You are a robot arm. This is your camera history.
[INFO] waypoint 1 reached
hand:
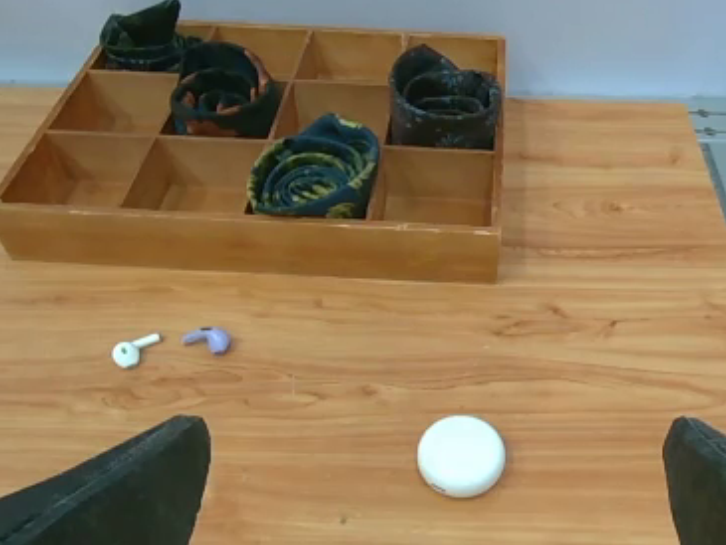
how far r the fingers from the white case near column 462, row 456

28.5cm.

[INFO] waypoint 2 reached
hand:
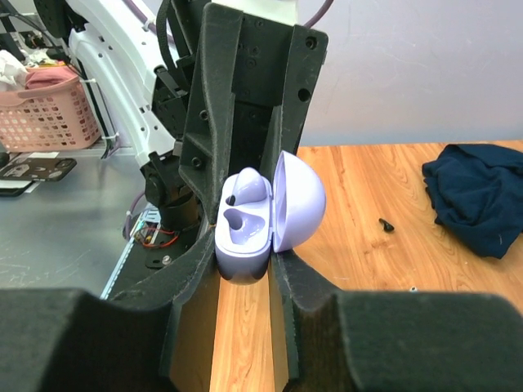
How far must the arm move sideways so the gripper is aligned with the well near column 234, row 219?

Left: 0.3cm.

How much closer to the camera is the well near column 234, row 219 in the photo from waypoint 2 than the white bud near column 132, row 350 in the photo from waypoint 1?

36.2cm.

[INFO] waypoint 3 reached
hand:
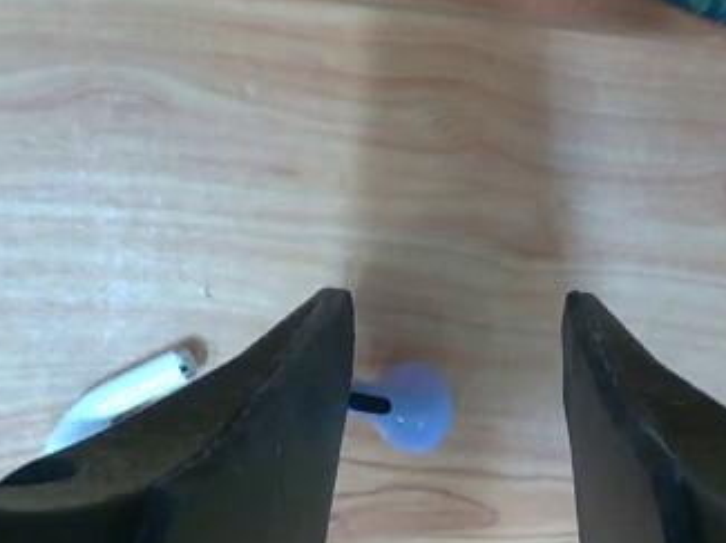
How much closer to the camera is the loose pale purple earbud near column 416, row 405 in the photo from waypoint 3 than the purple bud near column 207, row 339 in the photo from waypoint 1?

33.8cm.

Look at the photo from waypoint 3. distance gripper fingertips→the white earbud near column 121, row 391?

6.1cm.

